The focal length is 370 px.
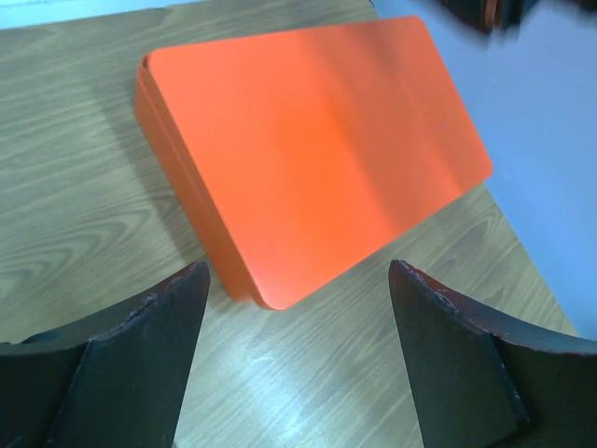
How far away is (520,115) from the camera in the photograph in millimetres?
488

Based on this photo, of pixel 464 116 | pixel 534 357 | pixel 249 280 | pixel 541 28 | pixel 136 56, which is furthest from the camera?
pixel 541 28

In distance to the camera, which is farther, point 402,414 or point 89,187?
point 402,414

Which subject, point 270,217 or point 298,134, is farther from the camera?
point 298,134

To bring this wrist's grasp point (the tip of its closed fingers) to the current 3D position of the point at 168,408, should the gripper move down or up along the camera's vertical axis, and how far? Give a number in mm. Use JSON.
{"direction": "down", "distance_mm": 36}

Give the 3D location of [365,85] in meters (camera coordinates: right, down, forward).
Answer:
(0.059, -0.132, 0.339)

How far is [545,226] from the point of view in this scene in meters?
0.52

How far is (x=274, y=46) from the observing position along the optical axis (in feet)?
0.99

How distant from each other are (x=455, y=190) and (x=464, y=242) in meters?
0.11

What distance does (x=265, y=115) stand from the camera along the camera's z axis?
278 millimetres

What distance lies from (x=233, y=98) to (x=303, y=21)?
0.738 feet

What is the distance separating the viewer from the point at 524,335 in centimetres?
7.3

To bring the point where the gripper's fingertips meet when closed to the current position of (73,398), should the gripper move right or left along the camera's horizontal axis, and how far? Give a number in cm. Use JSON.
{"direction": "left", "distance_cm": 3.9}

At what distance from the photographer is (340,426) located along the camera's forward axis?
0.31 m

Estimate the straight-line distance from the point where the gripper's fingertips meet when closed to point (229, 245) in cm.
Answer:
11.5

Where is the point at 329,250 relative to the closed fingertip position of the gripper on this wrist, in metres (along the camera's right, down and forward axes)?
(0.023, 0.000, 0.126)

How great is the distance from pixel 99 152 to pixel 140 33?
127 millimetres

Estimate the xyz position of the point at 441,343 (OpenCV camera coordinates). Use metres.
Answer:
(0.036, 0.030, 0.094)

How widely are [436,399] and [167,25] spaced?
38.1 centimetres

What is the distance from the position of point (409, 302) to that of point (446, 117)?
32.2 cm

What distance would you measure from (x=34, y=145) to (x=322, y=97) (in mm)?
224

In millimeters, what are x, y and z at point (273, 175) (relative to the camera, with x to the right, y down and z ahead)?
(-21, -38, 269)

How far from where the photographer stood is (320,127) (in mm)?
301

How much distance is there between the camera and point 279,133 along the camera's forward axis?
0.918 ft

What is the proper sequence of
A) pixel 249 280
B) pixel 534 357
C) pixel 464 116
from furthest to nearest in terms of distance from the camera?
1. pixel 464 116
2. pixel 249 280
3. pixel 534 357

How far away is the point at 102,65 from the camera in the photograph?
30.5 cm

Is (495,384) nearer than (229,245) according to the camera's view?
Yes
